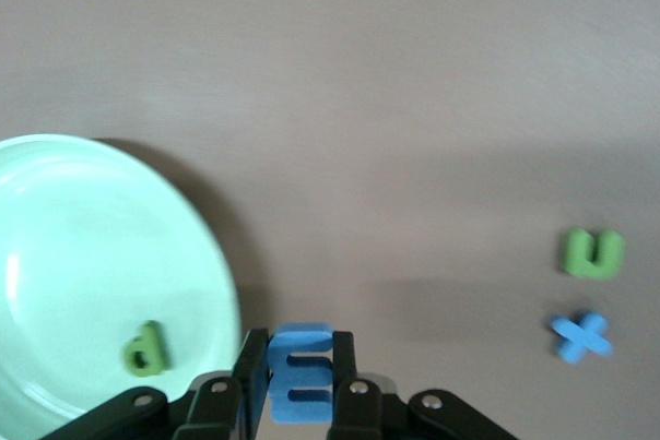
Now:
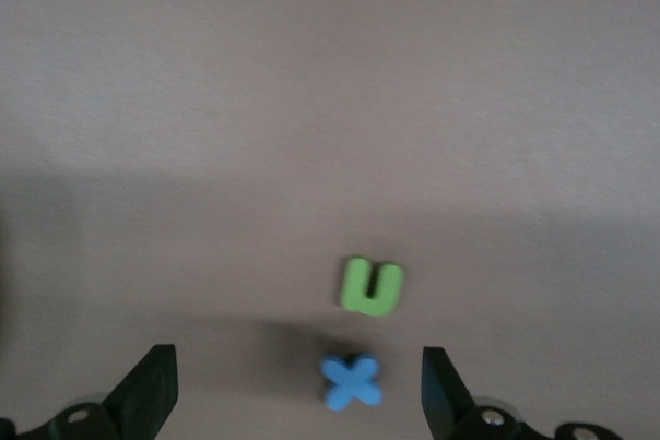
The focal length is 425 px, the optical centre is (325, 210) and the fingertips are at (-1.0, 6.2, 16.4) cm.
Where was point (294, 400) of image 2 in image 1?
[531, 357]
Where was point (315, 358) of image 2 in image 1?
[546, 319]
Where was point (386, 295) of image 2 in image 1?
[609, 260]
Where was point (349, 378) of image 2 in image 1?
[582, 335]
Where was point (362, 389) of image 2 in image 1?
[595, 344]
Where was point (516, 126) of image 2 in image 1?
out of view
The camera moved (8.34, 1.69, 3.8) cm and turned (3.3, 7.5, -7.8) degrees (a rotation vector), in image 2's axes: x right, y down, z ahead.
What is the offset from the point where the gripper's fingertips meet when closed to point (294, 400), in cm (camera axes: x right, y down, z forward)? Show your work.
Match in image 1: (531, 357)
Lens distortion: small
With the camera's turn undone = (531, 357) rotated by (-3.3, -7.5, 7.8) degrees = (448, 399)
Disparity in x = 448 - 294 = 154 px
Pixels from centre = 448 - 325 = 123 px
Depth = (focal length * move right - pixels from centre * move ahead) / disparity = (425 * 8.34 - 123 * 3.8) / 154 = (3544.5 - 467.4) / 154 = 3077.1 / 154 = 20.0 cm
Right of the camera = (x - centre x) * depth / focal length = (294 - 325) * 20.0 / 425 = -1.5 cm
Down from the camera = (y - centre y) * depth / focal length = (400 - 210) * 20.0 / 425 = 8.9 cm
From the fingertips = (right, down, depth) - fingertips = (-1.5, 8.9, 20.0) - (-1.0, 6.2, 16.4) = (-0.5, 2.7, 3.6) cm
Between the fingers? no
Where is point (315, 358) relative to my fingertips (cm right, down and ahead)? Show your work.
Match in image 1: (546, 319)
Lens distortion: small
With the camera's turn undone = (546, 319) rotated by (-3.3, -7.5, 7.8) degrees = (465, 363)
Disparity in x = 465 - 315 = 150 px
Pixels from centre = 465 - 325 = 140 px
Depth = (focal length * move right - pixels from centre * move ahead) / disparity = (425 * 8.34 - 140 * 3.8) / 150 = (3544.5 - 532) / 150 = 3012.5 / 150 = 20.1 cm
Right of the camera = (x - centre x) * depth / focal length = (315 - 325) * 20.1 / 425 = -0.5 cm
Down from the camera = (y - centre y) * depth / focal length = (358 - 210) * 20.1 / 425 = 7.0 cm
From the fingertips = (right, down, depth) - fingertips = (-0.5, 7.0, 20.1) - (-1.0, 6.2, 16.4) = (0.5, 0.8, 3.7) cm
Between the fingers? no
